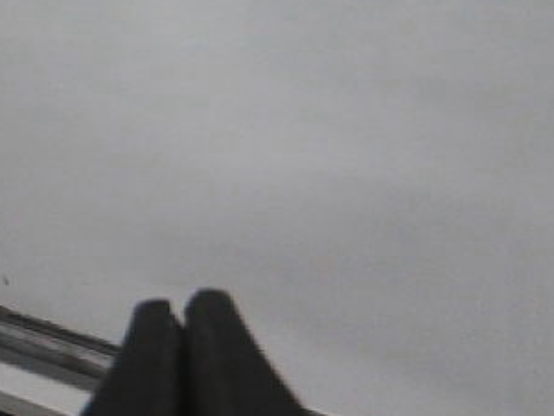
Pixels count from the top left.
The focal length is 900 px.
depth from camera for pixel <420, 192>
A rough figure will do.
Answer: approximately 23 cm
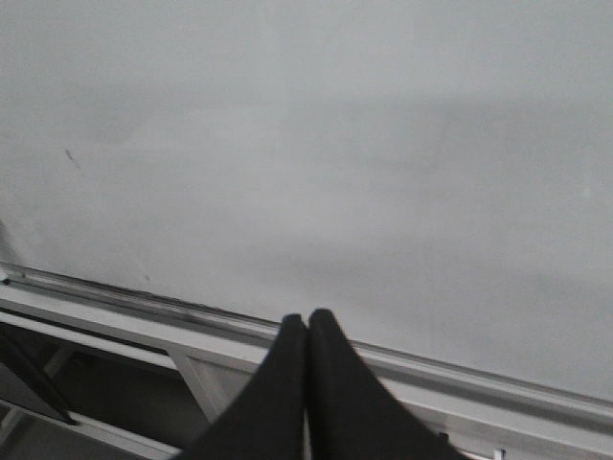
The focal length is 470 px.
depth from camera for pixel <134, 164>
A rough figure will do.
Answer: approximately 25 cm
